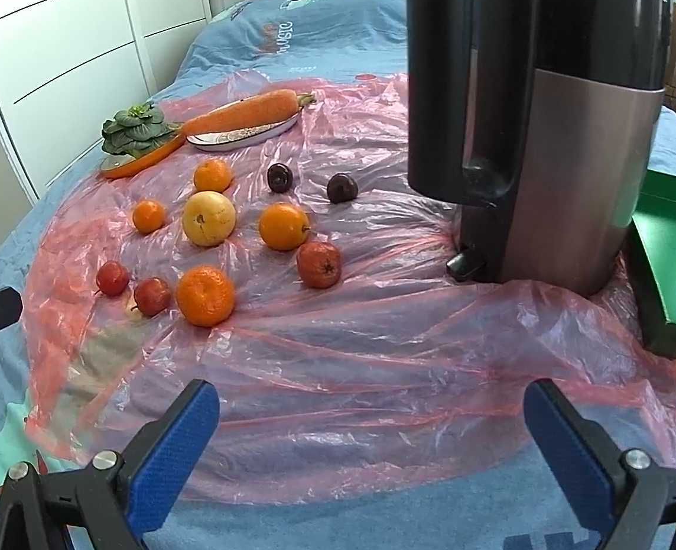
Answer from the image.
Comparing point x=213, y=414 and point x=505, y=399, the smaller distance from the camera belongs to point x=213, y=414.
The camera is separated from point x=345, y=533 by 14 cm.
Along the camera's viewing axis, point x=87, y=319 is 27 cm out.
In this image, the depth of point x=371, y=42 is roughly 91 cm.
Of the two, point x=334, y=307 and point x=77, y=229, the farther is point x=77, y=229.
Measured point to point, point x=371, y=42 and point x=87, y=319 are 101 cm apart.
